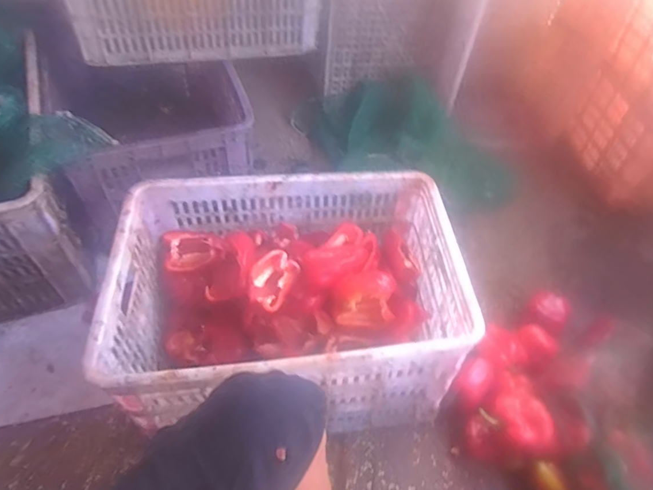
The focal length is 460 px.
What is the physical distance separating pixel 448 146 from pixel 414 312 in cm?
57.2

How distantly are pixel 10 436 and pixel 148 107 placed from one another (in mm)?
900

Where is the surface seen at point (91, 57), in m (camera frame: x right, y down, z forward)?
(-0.470, -0.379, 0.975)

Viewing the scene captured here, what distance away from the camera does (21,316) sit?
948mm

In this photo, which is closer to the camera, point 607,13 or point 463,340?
point 463,340

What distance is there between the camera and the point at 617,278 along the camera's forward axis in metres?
1.172

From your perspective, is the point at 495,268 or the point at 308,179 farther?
the point at 495,268

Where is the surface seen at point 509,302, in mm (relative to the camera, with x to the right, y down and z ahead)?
(420, 132, 1026)

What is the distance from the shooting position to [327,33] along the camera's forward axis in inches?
47.05

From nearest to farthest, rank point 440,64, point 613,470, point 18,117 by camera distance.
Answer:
point 613,470
point 18,117
point 440,64

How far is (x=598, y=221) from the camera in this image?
1.333 m

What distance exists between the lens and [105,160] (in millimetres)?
855

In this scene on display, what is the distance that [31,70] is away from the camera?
935 millimetres

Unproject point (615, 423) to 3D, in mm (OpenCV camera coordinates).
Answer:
(479, 296, 727)

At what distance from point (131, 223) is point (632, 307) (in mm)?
1099

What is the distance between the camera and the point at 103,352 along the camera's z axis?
2.022 feet

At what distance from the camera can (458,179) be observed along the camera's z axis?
3.677 ft

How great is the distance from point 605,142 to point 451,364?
98.2 cm

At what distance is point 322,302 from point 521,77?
3.352 ft

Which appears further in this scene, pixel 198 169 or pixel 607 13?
pixel 607 13

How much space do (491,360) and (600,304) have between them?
39.2cm

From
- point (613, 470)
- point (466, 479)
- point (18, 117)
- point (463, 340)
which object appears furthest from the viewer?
point (18, 117)

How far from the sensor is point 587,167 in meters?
1.334
